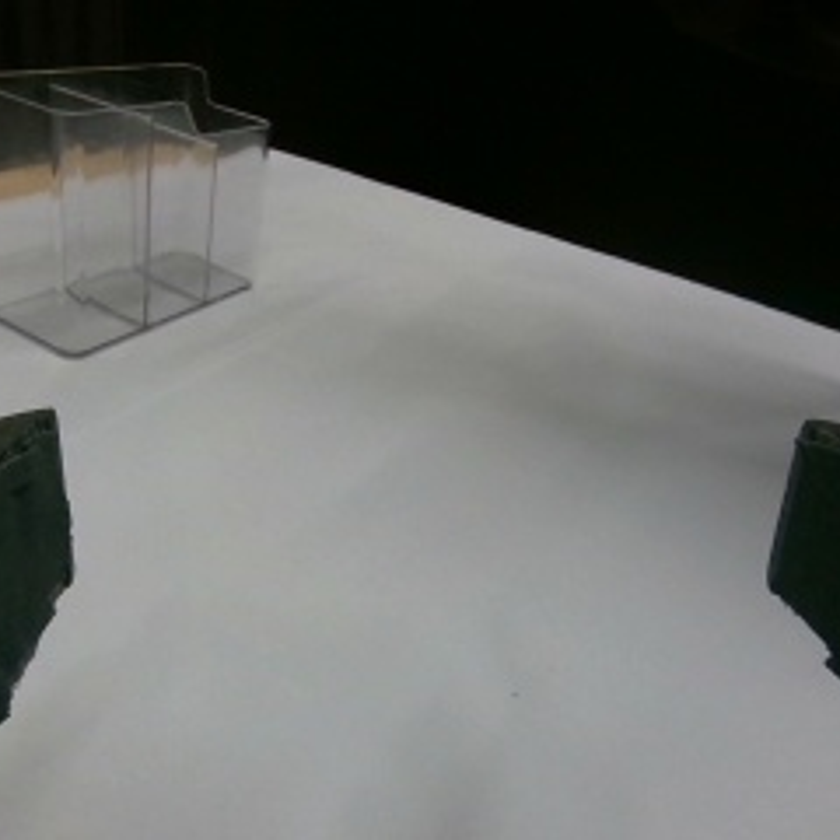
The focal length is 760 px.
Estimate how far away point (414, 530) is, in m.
0.267
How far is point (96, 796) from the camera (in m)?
0.171
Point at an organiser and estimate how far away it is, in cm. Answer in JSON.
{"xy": [120, 166], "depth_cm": 30.2}
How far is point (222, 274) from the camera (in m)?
0.389
